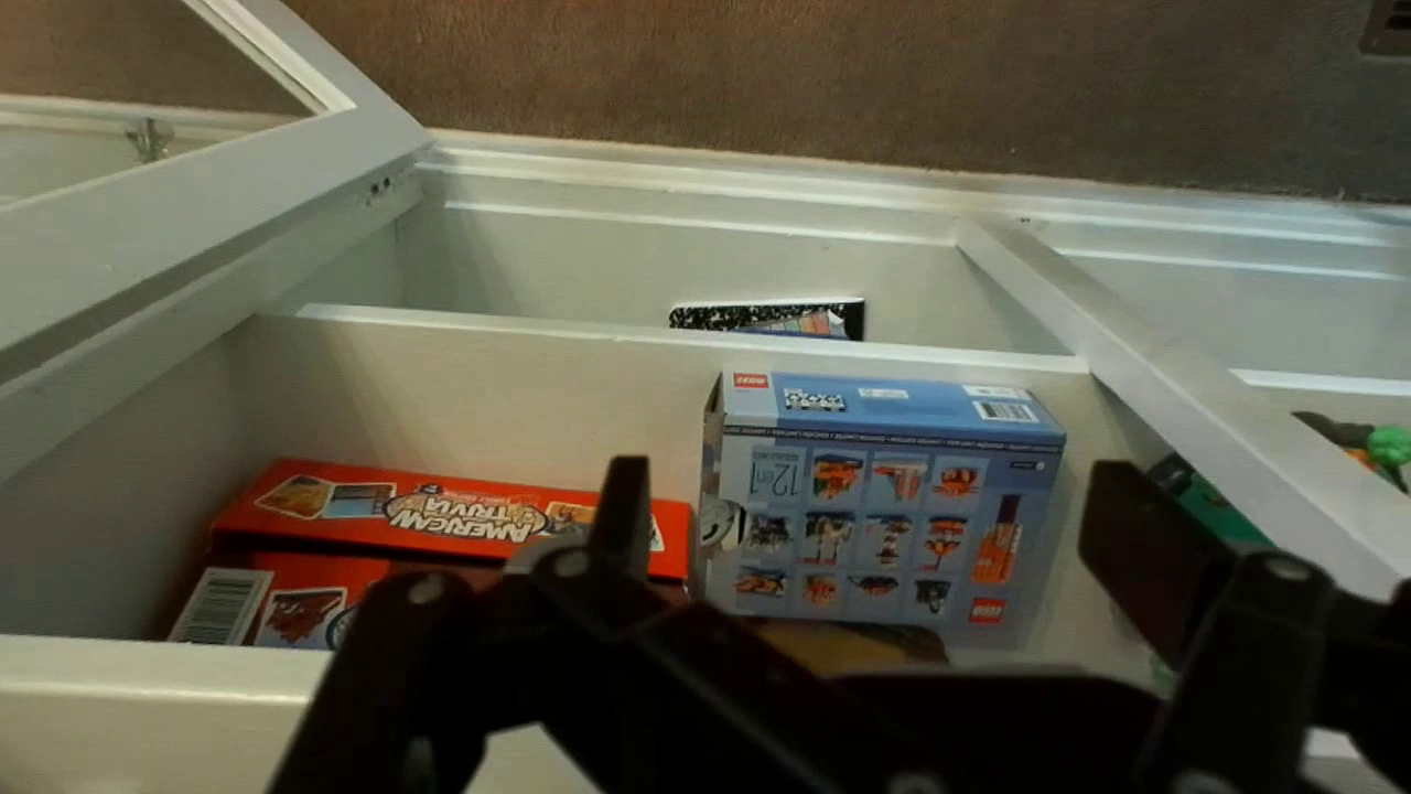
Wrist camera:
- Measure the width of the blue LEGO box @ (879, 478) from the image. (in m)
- The blue LEGO box @ (879, 478): about 0.194 m.
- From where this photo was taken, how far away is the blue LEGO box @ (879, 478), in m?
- About 0.445 m.
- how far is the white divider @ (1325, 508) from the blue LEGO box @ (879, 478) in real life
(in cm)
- I'd say 19.8 cm.
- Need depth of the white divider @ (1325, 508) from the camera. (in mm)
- It's about 300 mm away.
